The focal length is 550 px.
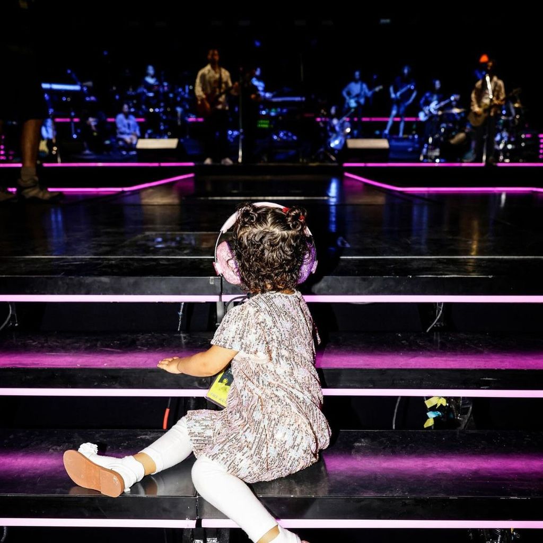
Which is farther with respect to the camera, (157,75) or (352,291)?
(157,75)

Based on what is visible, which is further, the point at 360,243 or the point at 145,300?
the point at 360,243

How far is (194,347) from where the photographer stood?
1845 millimetres

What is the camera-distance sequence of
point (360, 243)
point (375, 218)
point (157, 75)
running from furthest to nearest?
1. point (157, 75)
2. point (375, 218)
3. point (360, 243)

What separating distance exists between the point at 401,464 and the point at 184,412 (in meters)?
0.75

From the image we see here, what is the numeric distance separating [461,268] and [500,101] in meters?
6.27

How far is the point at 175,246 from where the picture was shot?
2.42m

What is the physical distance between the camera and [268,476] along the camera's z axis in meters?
1.44

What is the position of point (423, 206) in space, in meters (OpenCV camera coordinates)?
(1.12, -0.48, 4.00)

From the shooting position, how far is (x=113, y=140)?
1026 centimetres

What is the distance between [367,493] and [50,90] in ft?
31.7

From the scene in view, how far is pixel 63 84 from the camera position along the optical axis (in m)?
9.68

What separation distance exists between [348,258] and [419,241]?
57 cm

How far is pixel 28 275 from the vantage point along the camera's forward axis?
75.2 inches

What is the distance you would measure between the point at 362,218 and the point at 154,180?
127 inches

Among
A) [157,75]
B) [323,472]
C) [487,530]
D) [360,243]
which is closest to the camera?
[323,472]

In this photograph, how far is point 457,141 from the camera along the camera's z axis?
9102 mm

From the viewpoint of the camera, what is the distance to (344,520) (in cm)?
147

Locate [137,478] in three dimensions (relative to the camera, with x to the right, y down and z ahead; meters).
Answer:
(-0.36, 0.55, 1.45)

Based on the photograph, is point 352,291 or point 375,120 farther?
point 375,120

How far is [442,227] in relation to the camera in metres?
3.00

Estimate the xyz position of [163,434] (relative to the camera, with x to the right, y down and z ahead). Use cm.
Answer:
(-34, 51, 171)

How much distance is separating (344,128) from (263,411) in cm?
863
